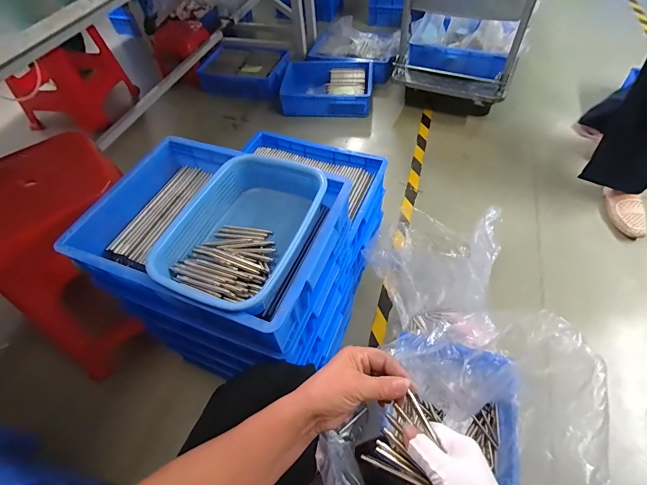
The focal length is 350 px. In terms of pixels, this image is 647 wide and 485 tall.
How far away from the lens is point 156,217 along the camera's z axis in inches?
26.05

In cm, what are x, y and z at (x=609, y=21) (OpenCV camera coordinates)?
(161.2, -124.5, 197.7)

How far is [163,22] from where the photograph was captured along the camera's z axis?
189.4cm

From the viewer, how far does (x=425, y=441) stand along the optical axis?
352 millimetres

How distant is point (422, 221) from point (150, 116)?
126.7cm

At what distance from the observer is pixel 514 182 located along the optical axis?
4.210ft

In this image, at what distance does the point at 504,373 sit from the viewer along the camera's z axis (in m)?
0.695

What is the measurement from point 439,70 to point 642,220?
88.6cm

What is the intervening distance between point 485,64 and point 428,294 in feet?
3.144

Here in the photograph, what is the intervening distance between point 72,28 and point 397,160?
1043mm

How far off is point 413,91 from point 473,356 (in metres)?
1.240

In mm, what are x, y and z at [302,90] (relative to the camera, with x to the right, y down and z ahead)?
(-100, -735, 1694)

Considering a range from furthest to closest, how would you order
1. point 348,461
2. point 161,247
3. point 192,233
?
point 348,461 > point 192,233 > point 161,247

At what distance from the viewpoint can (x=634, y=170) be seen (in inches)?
39.83

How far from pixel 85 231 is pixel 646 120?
1.329 meters

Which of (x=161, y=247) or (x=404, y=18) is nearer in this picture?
(x=161, y=247)

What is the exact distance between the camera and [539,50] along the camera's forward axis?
6.025 feet

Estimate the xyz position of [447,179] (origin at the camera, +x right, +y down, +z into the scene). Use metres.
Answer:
(0.462, -0.234, 1.307)

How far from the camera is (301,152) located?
3.285 ft

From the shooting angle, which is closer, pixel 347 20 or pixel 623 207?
pixel 623 207

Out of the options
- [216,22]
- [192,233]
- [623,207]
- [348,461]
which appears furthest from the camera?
[216,22]

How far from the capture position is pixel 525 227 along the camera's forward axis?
1.135m

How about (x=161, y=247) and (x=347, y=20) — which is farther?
(x=347, y=20)
